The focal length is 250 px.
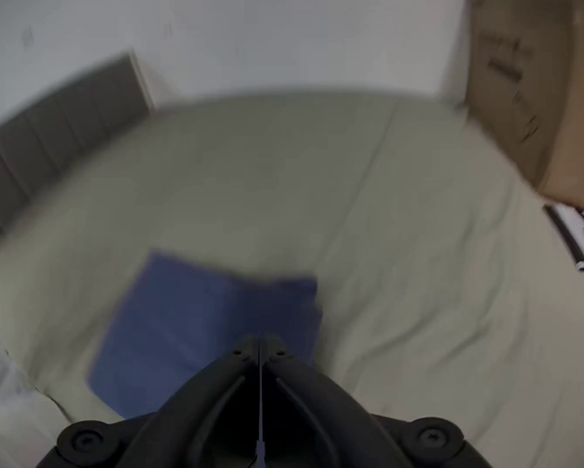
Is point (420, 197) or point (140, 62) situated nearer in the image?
point (420, 197)

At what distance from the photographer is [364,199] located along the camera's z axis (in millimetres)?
340

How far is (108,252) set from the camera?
312 mm

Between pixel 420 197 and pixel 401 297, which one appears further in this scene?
pixel 420 197

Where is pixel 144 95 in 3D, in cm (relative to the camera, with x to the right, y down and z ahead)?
(-74.1, -72.8, 100.0)

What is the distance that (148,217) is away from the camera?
1.173 feet

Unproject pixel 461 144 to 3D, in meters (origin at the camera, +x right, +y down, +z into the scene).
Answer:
(0.368, -0.186, 0.434)

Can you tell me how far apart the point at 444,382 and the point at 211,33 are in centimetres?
125.2

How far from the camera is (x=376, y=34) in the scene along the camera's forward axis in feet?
2.266

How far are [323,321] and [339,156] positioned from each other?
0.945 feet

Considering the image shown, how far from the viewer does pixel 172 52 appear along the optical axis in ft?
2.853

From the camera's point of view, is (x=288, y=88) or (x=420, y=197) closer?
(x=420, y=197)

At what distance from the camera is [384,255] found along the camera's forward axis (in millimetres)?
276

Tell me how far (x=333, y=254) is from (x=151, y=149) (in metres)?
0.537

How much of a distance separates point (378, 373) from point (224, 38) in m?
1.178

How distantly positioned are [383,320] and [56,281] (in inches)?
18.89

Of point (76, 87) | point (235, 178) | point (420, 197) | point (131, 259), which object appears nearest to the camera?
point (131, 259)

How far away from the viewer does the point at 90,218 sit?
1.251 feet

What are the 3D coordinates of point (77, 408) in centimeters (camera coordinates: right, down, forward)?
(-23.4, 20.2, 15.9)

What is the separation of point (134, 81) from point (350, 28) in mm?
1022

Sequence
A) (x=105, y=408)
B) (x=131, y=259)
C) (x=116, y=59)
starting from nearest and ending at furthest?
(x=105, y=408) → (x=131, y=259) → (x=116, y=59)

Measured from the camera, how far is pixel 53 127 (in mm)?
578

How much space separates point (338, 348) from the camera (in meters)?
0.212
